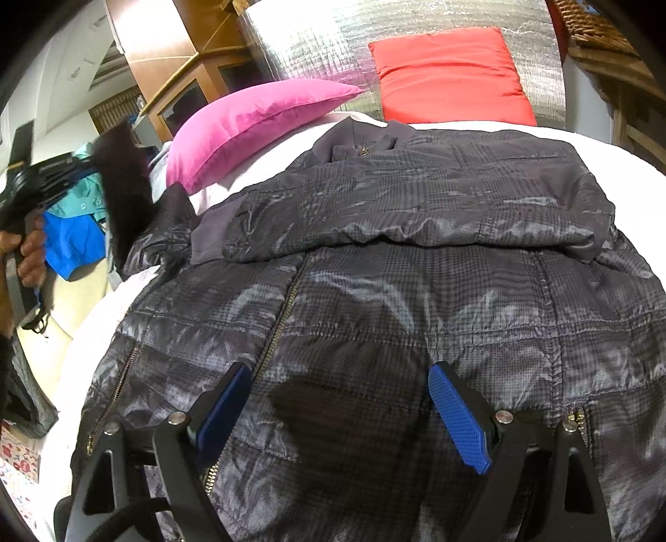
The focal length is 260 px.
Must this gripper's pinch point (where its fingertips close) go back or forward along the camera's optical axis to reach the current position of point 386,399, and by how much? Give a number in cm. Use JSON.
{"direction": "back", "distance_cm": 3.1}

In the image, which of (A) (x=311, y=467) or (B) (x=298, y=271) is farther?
(B) (x=298, y=271)

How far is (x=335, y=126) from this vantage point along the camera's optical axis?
371 millimetres

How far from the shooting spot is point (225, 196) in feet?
1.57

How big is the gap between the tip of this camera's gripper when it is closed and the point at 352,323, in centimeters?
2.2

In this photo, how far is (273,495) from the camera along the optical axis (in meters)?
0.08

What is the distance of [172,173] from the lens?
1.186ft

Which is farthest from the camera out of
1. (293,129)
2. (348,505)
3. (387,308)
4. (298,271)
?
(293,129)

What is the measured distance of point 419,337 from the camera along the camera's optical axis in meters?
0.11

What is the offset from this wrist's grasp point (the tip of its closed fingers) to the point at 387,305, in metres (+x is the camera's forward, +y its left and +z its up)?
(0.003, -0.025, 0.030)

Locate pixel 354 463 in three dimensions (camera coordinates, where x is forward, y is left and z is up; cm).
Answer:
(8.3, -0.7, -6.5)

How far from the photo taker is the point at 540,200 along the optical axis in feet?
0.43

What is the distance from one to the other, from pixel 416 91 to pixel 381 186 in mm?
480

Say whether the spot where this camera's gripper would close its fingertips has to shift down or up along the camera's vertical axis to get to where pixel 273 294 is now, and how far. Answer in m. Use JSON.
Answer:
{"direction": "up", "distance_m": 0.036}

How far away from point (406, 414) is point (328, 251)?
128 mm

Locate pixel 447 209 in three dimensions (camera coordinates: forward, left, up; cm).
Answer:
(16.1, -7.8, 6.0)

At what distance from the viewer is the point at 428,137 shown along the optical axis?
290 mm

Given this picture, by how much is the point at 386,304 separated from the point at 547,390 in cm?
9.1

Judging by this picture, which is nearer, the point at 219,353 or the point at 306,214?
the point at 219,353

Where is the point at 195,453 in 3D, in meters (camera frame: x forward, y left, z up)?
(0.055, 0.041, -0.046)

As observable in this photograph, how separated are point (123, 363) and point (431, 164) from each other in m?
0.38

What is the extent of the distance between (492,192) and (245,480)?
239 mm

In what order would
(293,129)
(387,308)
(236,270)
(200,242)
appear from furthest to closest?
(293,129)
(200,242)
(236,270)
(387,308)

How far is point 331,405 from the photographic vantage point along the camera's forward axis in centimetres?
10.4

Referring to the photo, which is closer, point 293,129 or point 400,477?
point 400,477

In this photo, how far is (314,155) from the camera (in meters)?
0.36
